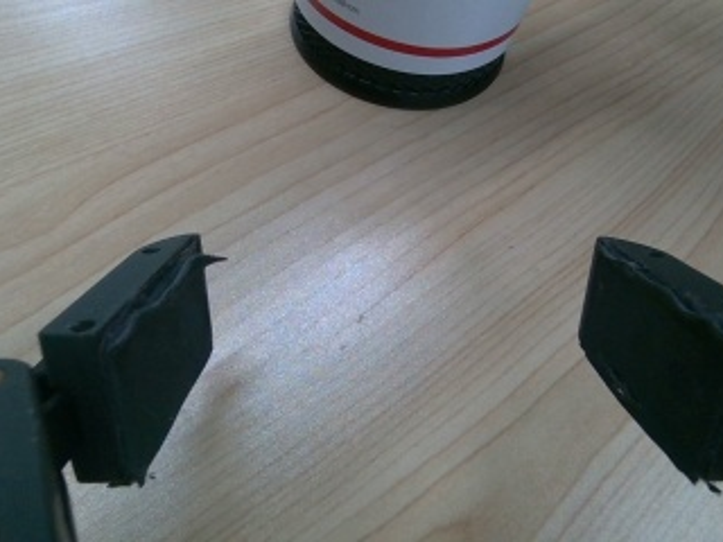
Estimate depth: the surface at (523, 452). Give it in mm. 122mm
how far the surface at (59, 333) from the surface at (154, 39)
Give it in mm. 143mm
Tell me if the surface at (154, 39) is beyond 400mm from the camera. nope
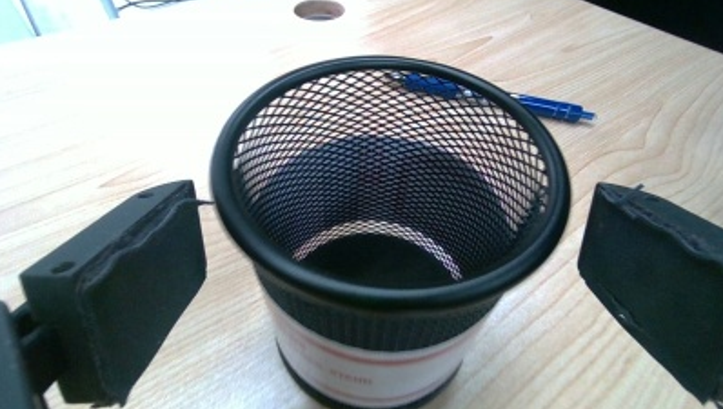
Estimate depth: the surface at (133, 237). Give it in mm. 72mm
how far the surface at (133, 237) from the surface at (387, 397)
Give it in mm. 94mm
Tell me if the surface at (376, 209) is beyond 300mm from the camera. nope
